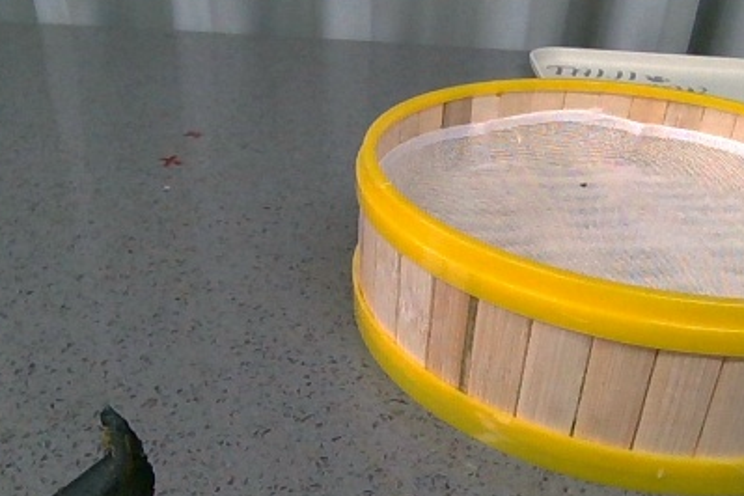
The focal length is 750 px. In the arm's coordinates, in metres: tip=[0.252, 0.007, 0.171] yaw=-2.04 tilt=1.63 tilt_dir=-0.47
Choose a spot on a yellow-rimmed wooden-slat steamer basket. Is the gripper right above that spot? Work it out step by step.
Yellow-rimmed wooden-slat steamer basket: pixel (623, 385)
Going straight down, the gripper lands: below the image
Offset right in the image ≈ 0.058 m
Offset up in the image ≈ 0.094 m
Image right, in the arm's axes = (cos(yaw), sin(yaw)) = (cos(-2.04), sin(-2.04)) = (-0.452, -0.892)
Image up, in the arm's axes = (-sin(yaw), cos(yaw)) = (0.892, -0.452)
Move = offset right * image right + offset up * image up = 0.058 * (-0.452, -0.892) + 0.094 * (0.892, -0.452) = (0.058, -0.094) m
Target = tip + move = (0.252, 0.007) + (0.058, -0.094) = (0.310, -0.087) m
Distance to move = sqrt(0.058^2 + (-0.094)^2) = 0.110 m
Lined up (within 0.02 m)? 0.110 >= 0.02, so no
